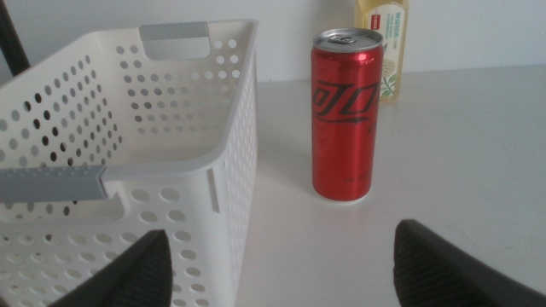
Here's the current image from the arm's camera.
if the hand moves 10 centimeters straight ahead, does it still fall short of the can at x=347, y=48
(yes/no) Yes
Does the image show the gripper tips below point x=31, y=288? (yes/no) No
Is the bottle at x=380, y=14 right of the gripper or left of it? Right
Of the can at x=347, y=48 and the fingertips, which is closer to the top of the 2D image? The can at x=347, y=48
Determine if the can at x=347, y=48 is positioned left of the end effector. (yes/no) No
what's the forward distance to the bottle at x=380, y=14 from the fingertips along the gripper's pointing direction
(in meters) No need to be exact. 0.39 meters
